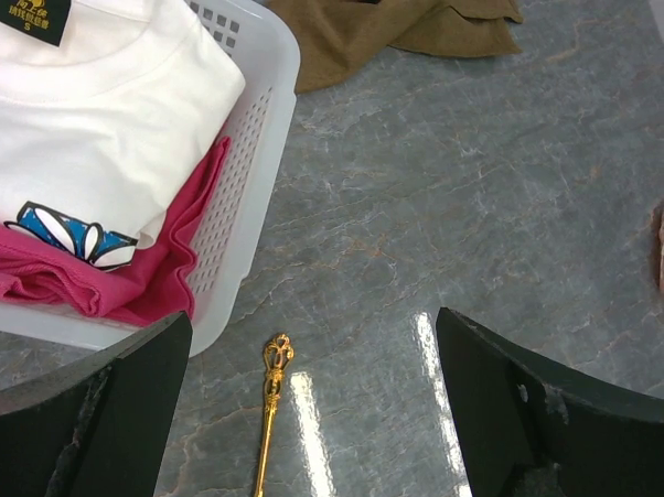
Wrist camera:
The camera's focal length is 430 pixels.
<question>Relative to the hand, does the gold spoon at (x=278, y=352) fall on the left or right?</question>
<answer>Left.</answer>
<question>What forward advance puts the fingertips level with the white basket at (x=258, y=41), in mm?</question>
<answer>About 262 mm.</answer>
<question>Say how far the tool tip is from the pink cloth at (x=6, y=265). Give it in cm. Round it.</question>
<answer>About 20 cm.</answer>
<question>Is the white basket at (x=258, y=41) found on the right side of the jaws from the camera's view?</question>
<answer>No.</answer>
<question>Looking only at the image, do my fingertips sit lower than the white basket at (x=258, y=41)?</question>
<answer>Yes.</answer>
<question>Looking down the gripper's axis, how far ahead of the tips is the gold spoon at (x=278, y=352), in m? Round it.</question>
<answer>About 0.10 m.</answer>
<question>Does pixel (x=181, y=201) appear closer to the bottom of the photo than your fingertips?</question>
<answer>No.</answer>
